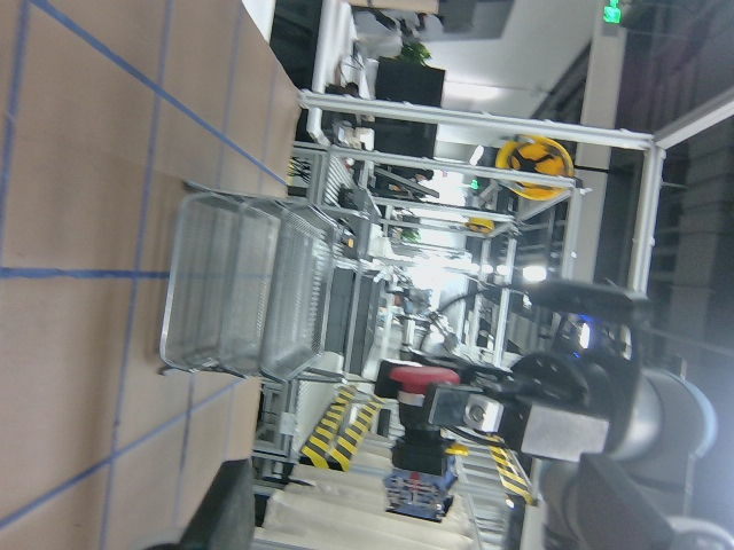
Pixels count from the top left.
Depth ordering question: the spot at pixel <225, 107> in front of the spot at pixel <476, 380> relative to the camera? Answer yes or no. no
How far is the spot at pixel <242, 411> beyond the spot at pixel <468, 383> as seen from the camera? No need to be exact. 92 centimeters
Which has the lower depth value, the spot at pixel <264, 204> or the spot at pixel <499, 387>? the spot at pixel <499, 387>
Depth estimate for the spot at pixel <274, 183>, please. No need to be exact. 127 centimeters
